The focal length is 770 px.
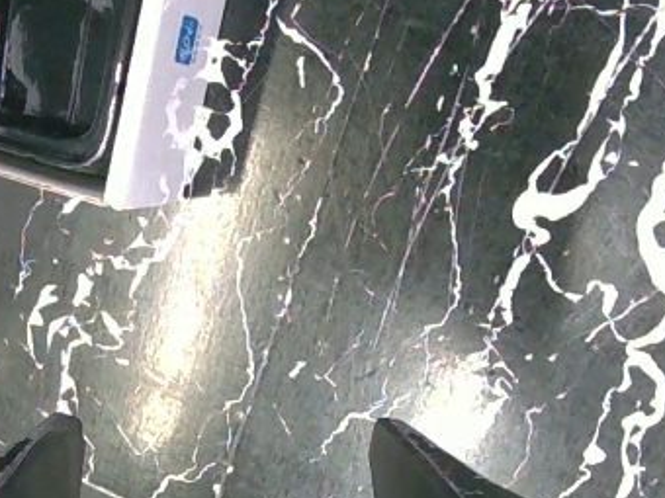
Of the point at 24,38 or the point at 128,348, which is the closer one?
the point at 24,38

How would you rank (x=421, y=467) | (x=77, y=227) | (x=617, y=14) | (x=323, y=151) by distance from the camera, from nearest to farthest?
(x=421, y=467), (x=617, y=14), (x=323, y=151), (x=77, y=227)

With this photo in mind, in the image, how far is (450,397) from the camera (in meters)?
0.295

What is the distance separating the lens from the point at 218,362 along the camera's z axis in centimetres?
31.3

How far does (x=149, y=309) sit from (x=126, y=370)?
3.0 cm

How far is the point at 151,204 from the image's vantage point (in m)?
0.275

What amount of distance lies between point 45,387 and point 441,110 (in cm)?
20.6

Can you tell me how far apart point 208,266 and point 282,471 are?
0.298 feet

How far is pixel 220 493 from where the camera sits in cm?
32.0

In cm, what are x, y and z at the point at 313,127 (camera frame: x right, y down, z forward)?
(-0.8, -4.5, 29.4)

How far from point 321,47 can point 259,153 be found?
0.146 ft

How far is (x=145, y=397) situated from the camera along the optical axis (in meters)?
0.322

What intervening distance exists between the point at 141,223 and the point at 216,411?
0.084m

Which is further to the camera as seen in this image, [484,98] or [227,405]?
[227,405]

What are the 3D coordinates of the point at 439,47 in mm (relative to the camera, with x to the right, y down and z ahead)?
(36, -70, 282)

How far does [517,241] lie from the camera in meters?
0.284

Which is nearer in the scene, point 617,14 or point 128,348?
point 617,14

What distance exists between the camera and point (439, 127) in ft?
0.937

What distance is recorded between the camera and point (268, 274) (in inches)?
11.98

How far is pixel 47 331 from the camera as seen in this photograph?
0.328 m

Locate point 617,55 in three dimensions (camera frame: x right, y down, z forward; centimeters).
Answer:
(9.2, -6.3, 27.2)

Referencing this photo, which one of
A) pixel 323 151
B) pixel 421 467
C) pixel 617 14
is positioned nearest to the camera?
pixel 421 467

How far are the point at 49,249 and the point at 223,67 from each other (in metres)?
0.109
